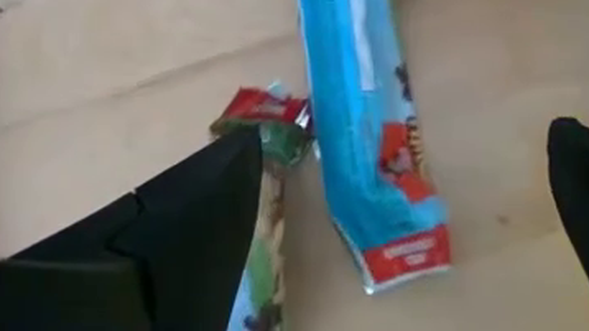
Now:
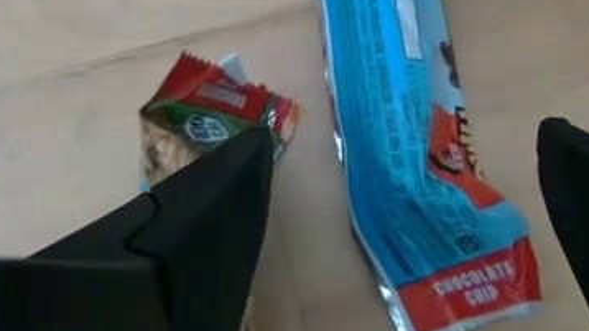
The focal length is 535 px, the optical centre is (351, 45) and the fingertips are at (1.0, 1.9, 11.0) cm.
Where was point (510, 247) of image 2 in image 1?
[434, 229]
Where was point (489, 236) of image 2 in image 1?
[419, 221]
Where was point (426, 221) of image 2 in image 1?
[376, 211]
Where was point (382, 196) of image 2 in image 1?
[346, 195]
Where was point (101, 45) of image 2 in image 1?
[138, 70]
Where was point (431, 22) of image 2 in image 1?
[386, 54]
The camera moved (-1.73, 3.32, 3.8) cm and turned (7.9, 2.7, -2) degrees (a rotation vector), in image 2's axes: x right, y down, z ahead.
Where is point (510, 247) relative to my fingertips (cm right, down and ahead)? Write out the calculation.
In image 1: (434, 229)
Lens distortion: small
Corrected for the turn = (434, 229) rotated by (-7.9, -2.7, 2) degrees = (404, 317)
Disparity in x = 404 - 510 = -106 px
Pixels from centre = 404 - 351 = 53 px
Depth = (focal length × move right - pixels from centre × move ahead) / disparity = (535 × (-1.73) - 53 × 3.8) / (-106) = (-925.55 - 201.4) / (-106) = -1126.95 / (-106) = 10.6 cm
Right of the camera = (x - centre x) × depth / focal length = (510 - 351) × 10.6 / 535 = 3.2 cm
Down from the camera = (y - centre y) × depth / focal length = (247 - 45) × 10.6 / 535 = 4.0 cm
Offset = (right, down, depth) - fingertips = (3.2, 4.0, 10.6) - (1.0, 1.9, 11.0) = (2.2, 2.1, -0.4) cm
Between the fingers? no
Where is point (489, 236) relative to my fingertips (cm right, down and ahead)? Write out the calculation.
In image 1: (419, 221)
Lens distortion: small
Corrected for the turn = (419, 221) rotated by (-7.9, -2.7, 2) degrees = (389, 308)
Disparity in x = 389 - 489 = -100 px
Pixels from centre = 389 - 351 = 38 px
Depth = (focal length × move right - pixels from centre × move ahead) / disparity = (535 × (-1.73) - 38 × 3.8) / (-100) = (-925.55 - 144.4) / (-100) = -1069.95 / (-100) = 10.7 cm
Right of the camera = (x - centre x) × depth / focal length = (489 - 351) × 10.7 / 535 = 2.8 cm
Down from the camera = (y - centre y) × depth / focal length = (236 - 45) × 10.7 / 535 = 3.8 cm
Offset = (right, down, depth) - fingertips = (2.8, 3.8, 10.7) - (1.0, 1.9, 11.0) = (1.8, 1.9, -0.3) cm
Between the fingers? maybe
